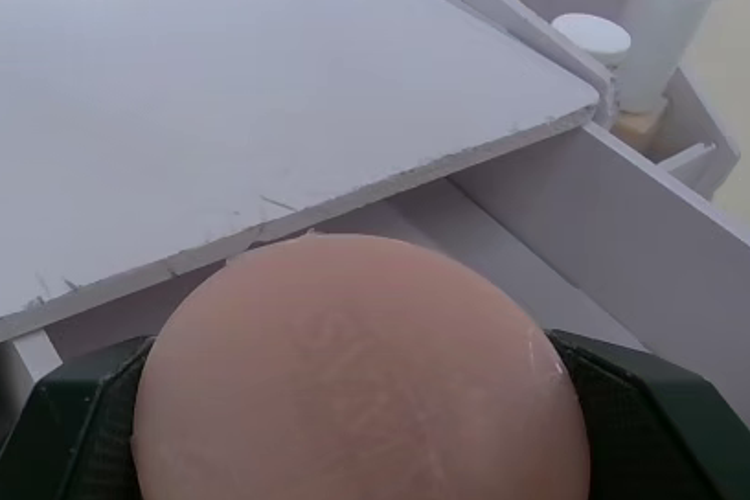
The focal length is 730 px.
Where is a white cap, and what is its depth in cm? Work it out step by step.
Location: (598, 35)
Edge pixels: (568, 14), (626, 56)
Span in pixels = √((626 - 568)² + (56 - 14)²) = 72 px
True span ≈ 2.1 cm
Depth = focal length · true span / span in pixels = 730 · 2.1 / 72 = 21.3 cm
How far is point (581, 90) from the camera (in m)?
0.169
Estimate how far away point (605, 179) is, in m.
0.168
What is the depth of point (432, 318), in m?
0.089
